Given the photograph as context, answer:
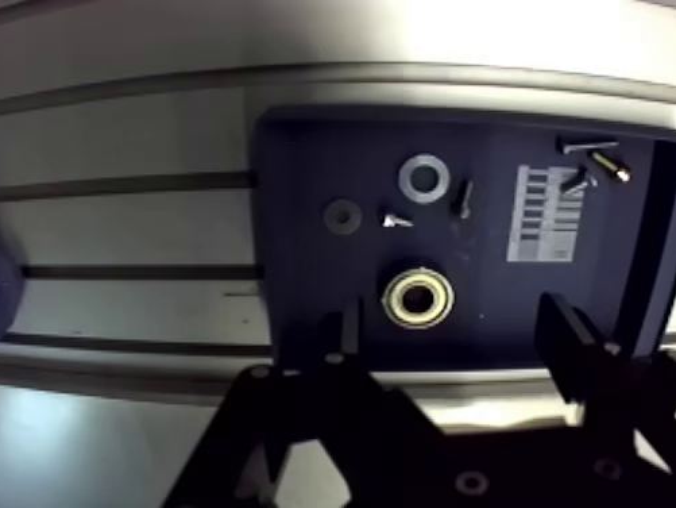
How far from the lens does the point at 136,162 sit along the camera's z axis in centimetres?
24.3

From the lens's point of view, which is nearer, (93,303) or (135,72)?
(135,72)

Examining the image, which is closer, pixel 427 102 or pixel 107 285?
pixel 427 102

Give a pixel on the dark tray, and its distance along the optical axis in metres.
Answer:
[319,147], 0.231 metres

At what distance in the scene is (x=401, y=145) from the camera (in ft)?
0.75

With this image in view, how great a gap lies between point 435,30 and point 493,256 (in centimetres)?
11.3

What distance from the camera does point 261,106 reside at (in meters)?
0.23

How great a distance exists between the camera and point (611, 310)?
0.855 ft

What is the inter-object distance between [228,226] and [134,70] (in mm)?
91

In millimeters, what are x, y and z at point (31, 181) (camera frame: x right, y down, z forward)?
(-170, -40, 249)

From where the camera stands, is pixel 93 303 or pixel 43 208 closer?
pixel 43 208

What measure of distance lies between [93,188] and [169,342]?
9.9cm

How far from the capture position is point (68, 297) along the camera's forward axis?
28.0 cm

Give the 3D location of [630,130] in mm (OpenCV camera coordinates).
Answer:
(135, -58, 208)

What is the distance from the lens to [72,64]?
0.727ft

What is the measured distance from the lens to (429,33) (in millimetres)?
212

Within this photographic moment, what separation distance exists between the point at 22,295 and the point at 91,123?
125 mm

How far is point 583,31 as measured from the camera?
0.673ft
